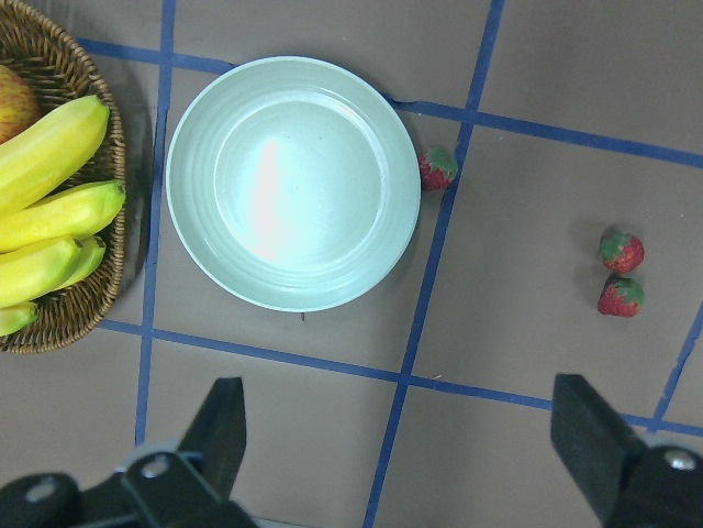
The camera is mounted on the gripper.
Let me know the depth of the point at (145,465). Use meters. 0.097 meters
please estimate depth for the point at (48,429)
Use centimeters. 50.2 centimeters
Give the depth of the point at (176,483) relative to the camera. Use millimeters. 94 millimeters
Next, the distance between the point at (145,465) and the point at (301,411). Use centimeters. 40.1 centimeters
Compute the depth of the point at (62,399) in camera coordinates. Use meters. 0.490 meters
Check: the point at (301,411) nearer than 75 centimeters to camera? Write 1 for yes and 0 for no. 1
